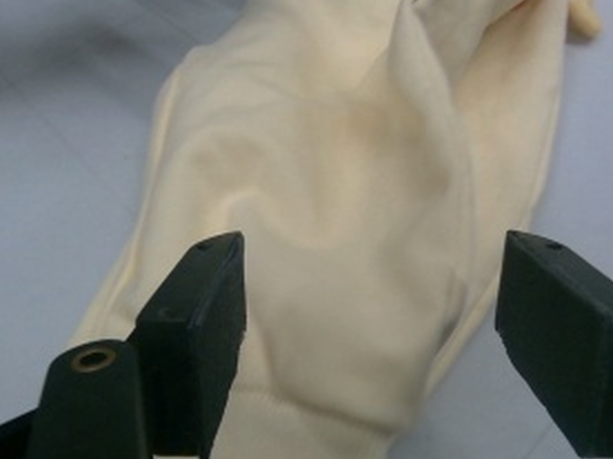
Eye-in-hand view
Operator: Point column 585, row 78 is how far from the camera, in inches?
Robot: 9.1
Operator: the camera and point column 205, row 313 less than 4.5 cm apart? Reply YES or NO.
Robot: NO
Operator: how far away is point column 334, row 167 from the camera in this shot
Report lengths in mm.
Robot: 205
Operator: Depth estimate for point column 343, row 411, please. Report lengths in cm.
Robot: 15.8
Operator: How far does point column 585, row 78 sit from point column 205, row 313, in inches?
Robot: 9.3
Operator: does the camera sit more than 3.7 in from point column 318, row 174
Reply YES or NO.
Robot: YES
